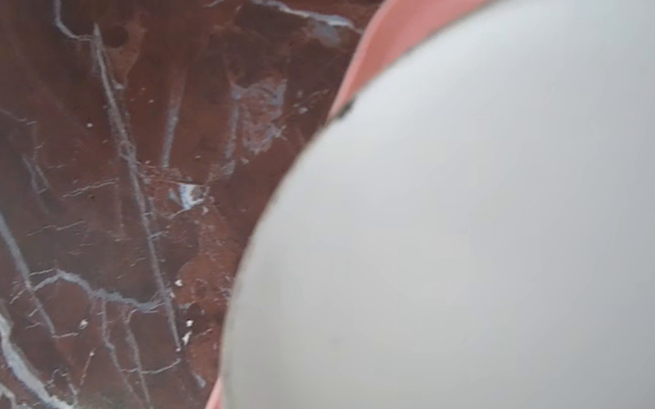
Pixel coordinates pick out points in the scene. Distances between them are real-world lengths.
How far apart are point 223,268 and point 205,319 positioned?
20 millimetres

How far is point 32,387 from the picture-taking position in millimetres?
226

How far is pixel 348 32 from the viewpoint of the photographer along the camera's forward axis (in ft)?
0.57

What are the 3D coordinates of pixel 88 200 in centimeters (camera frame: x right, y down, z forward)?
(-10.9, -0.1, 21.8)

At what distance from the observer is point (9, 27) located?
24.9 cm

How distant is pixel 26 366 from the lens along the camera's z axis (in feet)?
0.75

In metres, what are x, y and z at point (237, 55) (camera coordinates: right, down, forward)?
(-0.035, -0.052, 0.190)

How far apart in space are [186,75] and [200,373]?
0.363 feet

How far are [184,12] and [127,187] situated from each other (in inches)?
2.82

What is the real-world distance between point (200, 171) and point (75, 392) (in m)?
0.11

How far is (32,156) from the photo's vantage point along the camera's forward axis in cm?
23.6

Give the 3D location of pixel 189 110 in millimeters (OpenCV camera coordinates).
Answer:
(-56, -35, 198)

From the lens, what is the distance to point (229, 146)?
189 millimetres

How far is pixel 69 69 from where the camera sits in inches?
8.97

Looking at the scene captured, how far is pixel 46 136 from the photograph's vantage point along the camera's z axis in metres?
0.23

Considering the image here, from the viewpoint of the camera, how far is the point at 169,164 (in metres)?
0.20
